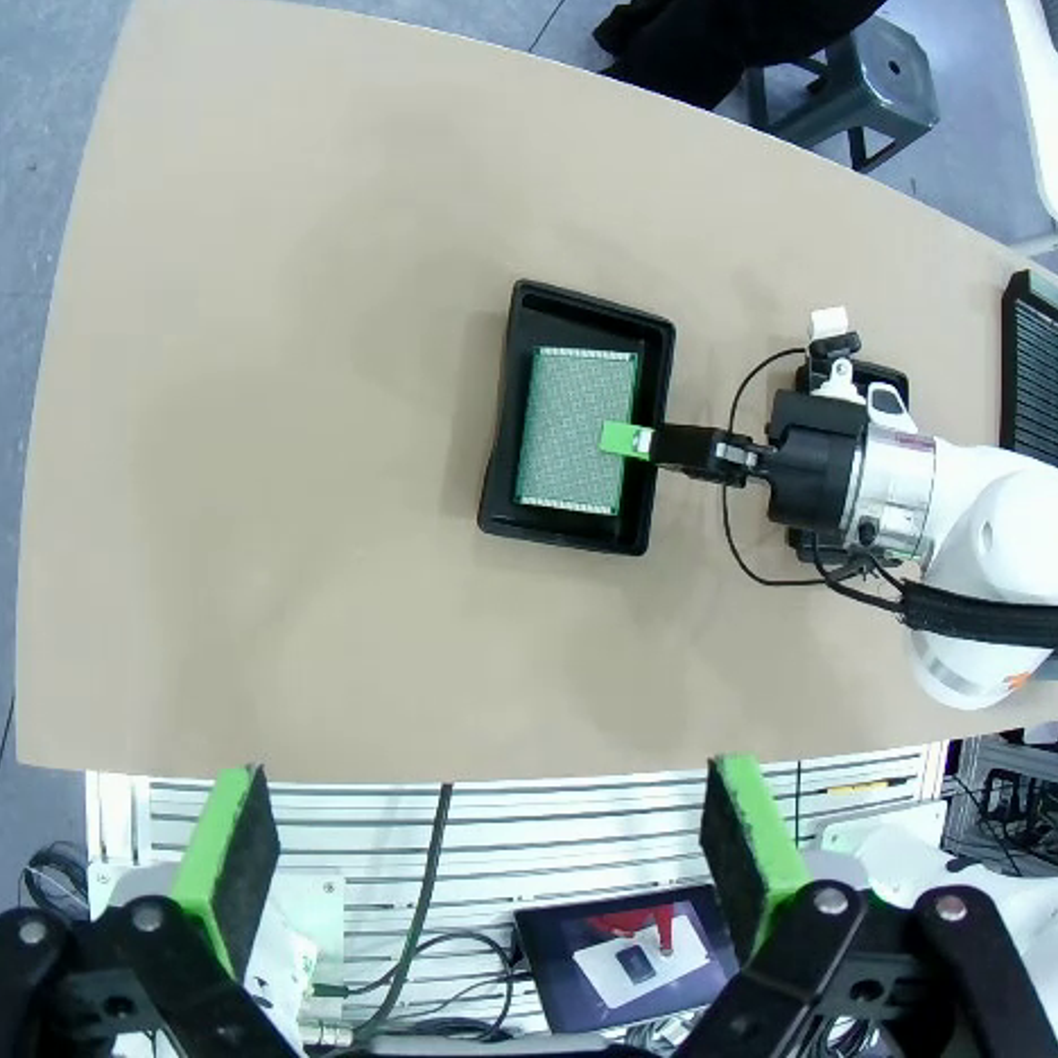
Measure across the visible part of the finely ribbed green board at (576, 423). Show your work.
True size ~ 12.7 cm
Endpoints: (565, 509), (587, 350)
Apparent size = sqrt((587 - 565)**2 + (509 - 350)**2) = 161 px
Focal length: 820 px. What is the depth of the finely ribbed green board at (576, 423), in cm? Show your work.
Depth = focal length * true size / apparent size = 820 * 12.7 / 161 = 64.7 cm
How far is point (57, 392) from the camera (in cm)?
49.7
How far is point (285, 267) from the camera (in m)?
0.55
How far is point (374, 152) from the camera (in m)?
0.57
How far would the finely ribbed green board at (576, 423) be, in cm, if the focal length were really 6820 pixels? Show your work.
Depth = focal length * true size / apparent size = 6820 * 12.7 / 161 = 538.0 cm
